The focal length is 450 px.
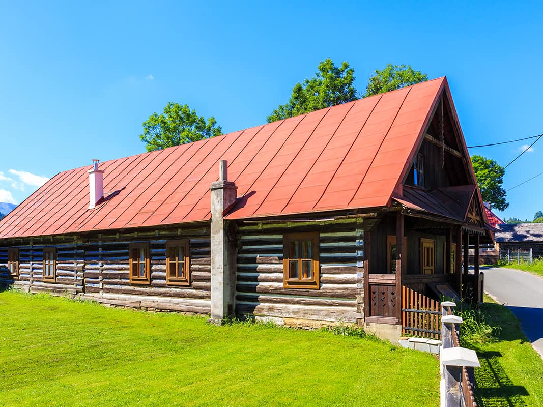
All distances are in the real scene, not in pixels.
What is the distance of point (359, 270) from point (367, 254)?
0.47 meters

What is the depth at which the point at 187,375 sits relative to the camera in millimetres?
8756

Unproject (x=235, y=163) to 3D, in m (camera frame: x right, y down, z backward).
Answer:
(-1.36, -1.55, -17.38)

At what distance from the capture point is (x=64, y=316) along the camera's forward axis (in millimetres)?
15998

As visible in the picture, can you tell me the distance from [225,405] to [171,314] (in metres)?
9.20

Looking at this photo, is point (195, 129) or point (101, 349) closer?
point (101, 349)

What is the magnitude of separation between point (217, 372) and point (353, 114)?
34.4ft

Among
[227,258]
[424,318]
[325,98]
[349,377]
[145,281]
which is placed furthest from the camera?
[325,98]

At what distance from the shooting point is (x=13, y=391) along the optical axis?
8002 millimetres

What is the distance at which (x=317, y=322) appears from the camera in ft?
40.8

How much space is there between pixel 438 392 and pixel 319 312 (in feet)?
17.0

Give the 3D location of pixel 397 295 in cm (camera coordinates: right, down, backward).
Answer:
(307, 224, -1093)

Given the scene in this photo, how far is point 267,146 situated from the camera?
1739cm

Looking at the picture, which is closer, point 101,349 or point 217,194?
point 101,349

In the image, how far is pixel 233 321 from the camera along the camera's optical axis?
14.0 metres

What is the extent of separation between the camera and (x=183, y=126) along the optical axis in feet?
129

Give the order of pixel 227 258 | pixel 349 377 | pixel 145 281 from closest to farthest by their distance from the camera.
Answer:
pixel 349 377
pixel 227 258
pixel 145 281

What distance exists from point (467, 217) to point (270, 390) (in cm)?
1030

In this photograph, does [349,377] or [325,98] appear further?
[325,98]

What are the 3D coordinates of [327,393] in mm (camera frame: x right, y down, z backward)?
(950, 3181, -7569)

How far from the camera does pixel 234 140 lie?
19713 millimetres

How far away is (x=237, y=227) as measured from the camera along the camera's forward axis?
1441cm

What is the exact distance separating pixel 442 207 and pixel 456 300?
2931 mm
